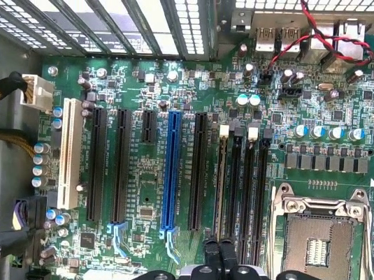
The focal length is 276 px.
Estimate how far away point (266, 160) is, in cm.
20.8
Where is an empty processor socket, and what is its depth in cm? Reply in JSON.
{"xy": [319, 244], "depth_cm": 20.7}
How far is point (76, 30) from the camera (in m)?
0.18
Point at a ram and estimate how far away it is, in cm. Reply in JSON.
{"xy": [221, 178], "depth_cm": 21.1}
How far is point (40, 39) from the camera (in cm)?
19.6
